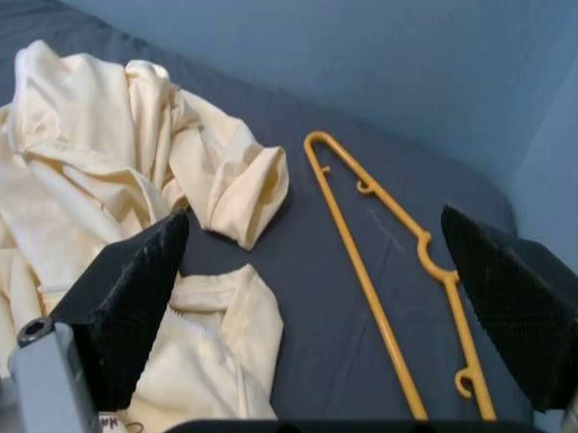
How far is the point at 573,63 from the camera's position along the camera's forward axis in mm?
402

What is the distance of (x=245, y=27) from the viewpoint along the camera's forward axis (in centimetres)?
61.5

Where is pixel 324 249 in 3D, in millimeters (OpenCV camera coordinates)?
(43, 30, 374)

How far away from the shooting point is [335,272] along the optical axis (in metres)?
0.357

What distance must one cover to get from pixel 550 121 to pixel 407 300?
293 mm

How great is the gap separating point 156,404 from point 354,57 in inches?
19.57

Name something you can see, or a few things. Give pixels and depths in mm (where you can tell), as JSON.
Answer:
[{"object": "garment", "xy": [102, 182], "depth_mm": 324}, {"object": "hanger", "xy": [363, 273]}]

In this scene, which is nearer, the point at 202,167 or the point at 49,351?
the point at 49,351

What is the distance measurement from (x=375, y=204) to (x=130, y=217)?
0.301m

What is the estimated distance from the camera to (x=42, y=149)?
332 mm

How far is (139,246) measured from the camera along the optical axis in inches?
3.65

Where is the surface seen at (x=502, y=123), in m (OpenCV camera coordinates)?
(0.336, -0.109, 0.482)

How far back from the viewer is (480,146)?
510mm

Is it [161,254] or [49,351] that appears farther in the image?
[161,254]

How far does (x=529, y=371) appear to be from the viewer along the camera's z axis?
8.0 centimetres

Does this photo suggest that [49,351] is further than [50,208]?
No

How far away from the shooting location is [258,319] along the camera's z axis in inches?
11.93

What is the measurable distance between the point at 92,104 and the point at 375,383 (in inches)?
15.58
